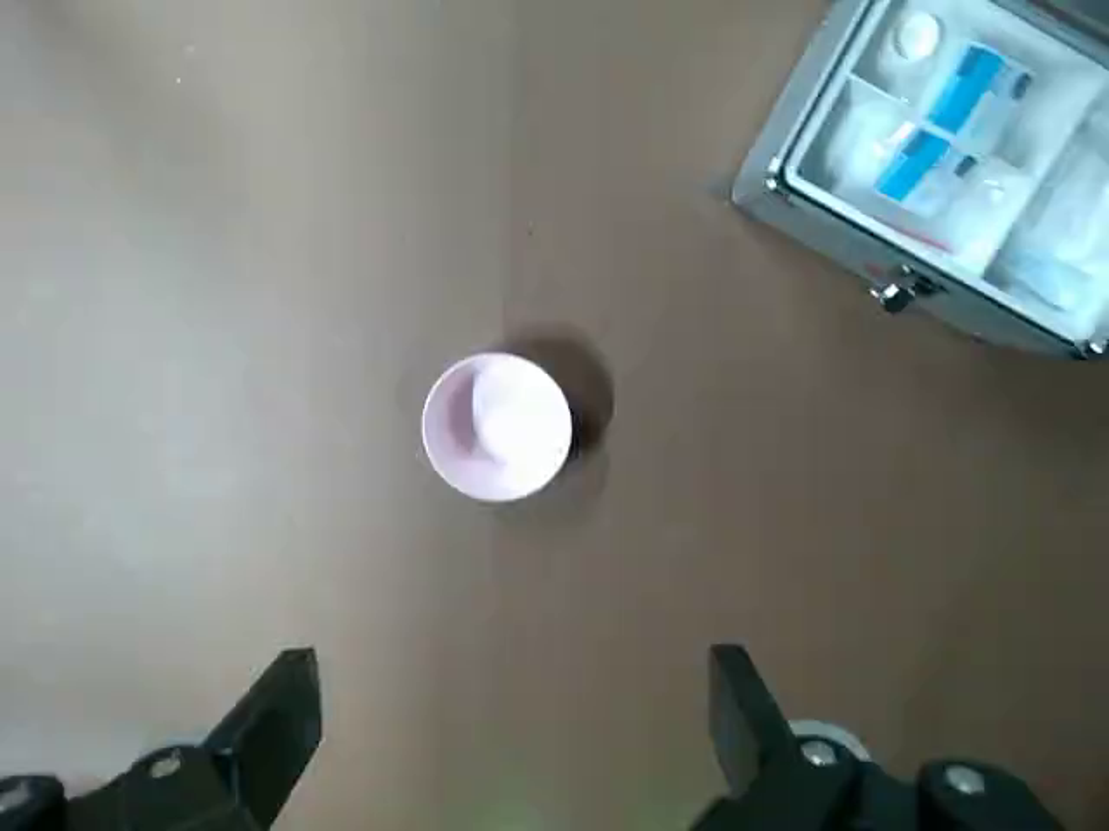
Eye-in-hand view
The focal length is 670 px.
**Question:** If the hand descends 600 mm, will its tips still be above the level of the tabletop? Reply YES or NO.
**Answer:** NO

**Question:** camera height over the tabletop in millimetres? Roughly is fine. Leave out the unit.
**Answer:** 562

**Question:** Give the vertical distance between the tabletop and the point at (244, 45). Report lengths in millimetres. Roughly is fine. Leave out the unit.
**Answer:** 0

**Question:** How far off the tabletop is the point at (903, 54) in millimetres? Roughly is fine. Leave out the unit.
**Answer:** 87

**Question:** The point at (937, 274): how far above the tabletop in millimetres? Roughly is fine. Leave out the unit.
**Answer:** 107

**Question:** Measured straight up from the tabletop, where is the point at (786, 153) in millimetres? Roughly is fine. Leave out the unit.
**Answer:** 109

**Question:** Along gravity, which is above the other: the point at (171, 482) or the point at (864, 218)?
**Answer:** point at (864, 218)

